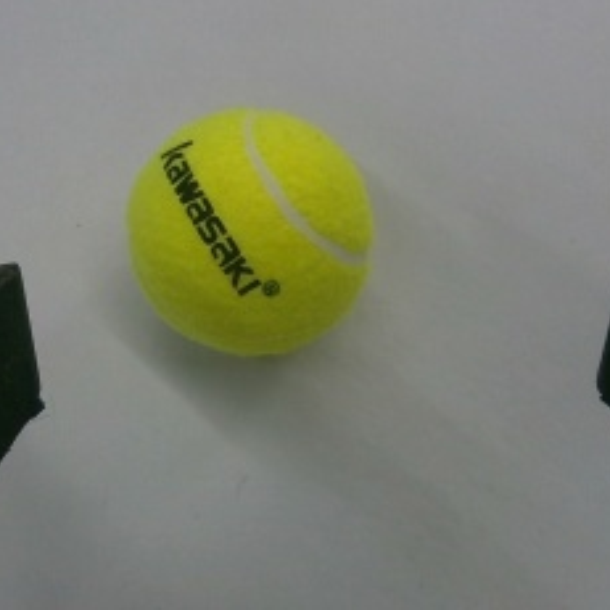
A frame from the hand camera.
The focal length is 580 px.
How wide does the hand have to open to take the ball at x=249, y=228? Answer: About 6.0 cm across.
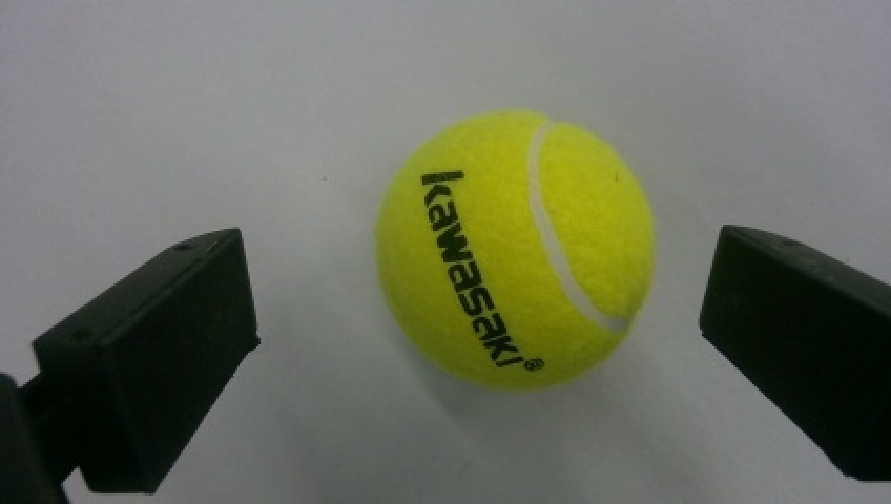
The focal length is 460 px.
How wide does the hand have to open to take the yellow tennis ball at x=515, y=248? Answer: About 5.8 cm across.
